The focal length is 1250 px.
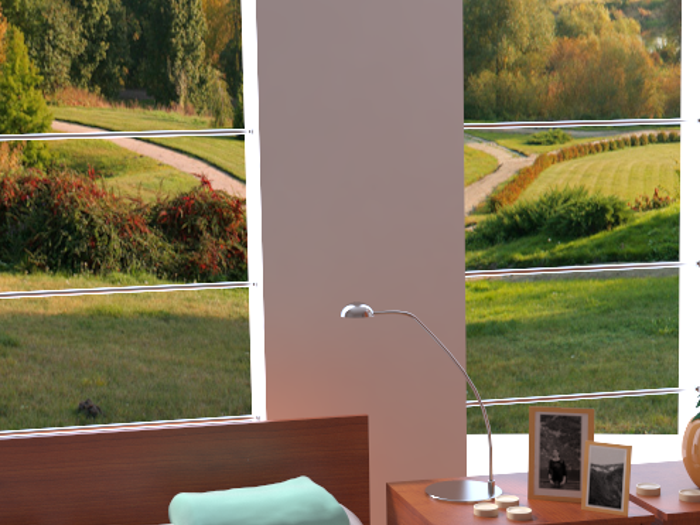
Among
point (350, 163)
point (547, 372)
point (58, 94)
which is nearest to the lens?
point (350, 163)

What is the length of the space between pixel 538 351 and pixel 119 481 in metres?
2.81

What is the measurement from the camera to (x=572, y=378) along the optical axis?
523 centimetres

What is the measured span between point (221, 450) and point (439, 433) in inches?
25.4

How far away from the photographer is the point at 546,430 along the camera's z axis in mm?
2649

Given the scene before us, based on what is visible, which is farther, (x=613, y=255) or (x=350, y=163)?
(x=613, y=255)

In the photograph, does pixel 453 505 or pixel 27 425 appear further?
pixel 27 425

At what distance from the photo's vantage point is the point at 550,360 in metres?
5.22

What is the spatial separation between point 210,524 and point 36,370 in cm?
270

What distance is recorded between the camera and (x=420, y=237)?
3108mm

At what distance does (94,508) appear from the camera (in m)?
2.70

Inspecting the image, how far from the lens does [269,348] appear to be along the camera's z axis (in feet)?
9.95

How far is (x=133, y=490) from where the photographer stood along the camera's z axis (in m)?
2.72

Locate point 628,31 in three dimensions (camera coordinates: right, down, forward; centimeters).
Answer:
(110, -91, 508)

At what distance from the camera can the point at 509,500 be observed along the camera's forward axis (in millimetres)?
2593

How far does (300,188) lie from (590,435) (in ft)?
2.96

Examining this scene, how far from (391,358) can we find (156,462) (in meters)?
0.68

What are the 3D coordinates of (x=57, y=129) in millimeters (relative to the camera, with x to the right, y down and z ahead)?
(-1155, -526, 4881)

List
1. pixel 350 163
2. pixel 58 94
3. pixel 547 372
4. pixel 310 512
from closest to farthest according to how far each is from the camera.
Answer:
pixel 310 512 < pixel 350 163 < pixel 58 94 < pixel 547 372

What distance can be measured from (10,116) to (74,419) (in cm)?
124

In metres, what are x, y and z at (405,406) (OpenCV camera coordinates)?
(0.14, 0.36, 3.13)

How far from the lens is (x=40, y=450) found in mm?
2660
